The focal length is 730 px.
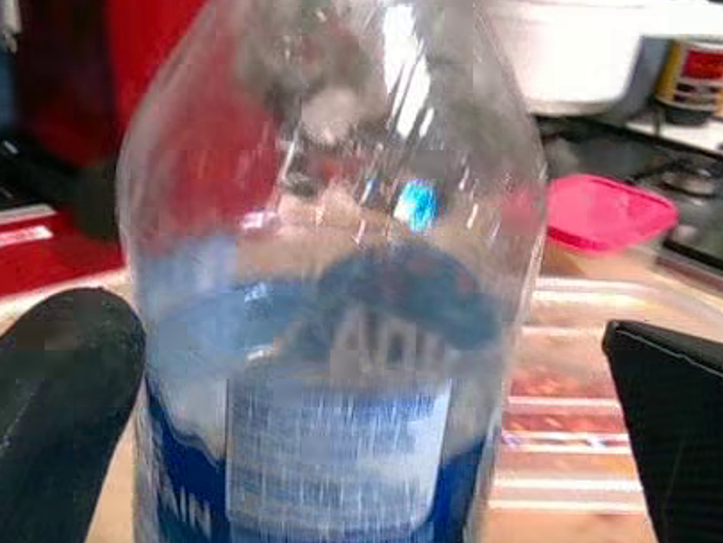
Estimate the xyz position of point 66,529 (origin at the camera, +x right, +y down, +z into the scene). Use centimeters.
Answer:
(-3.0, 2.6, 7.2)

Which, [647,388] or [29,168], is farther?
[29,168]

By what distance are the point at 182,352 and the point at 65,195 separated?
31.4 cm

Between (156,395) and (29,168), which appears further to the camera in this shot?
(29,168)

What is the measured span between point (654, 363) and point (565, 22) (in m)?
0.56

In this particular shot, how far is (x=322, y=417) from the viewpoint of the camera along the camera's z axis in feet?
0.33

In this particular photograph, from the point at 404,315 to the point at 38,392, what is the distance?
49 millimetres

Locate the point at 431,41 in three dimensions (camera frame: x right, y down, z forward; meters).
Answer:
(0.009, -0.030, 0.096)

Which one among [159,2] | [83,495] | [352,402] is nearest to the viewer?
[83,495]

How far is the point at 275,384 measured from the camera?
0.10m

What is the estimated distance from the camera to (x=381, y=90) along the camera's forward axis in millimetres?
95

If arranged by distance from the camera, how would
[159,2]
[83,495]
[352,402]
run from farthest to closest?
[159,2]
[352,402]
[83,495]

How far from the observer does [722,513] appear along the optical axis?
7.8cm

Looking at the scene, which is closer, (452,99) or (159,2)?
(452,99)

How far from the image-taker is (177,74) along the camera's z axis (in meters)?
0.11

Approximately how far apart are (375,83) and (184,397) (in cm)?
5.4

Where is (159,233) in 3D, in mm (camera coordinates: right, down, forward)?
(-31, -6, 108)

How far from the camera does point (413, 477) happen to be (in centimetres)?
10.7

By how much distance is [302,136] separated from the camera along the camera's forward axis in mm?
97

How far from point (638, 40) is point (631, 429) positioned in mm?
618

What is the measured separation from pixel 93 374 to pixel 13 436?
0.66 inches

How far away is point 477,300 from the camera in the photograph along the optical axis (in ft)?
0.34

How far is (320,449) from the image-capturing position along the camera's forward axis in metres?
0.10
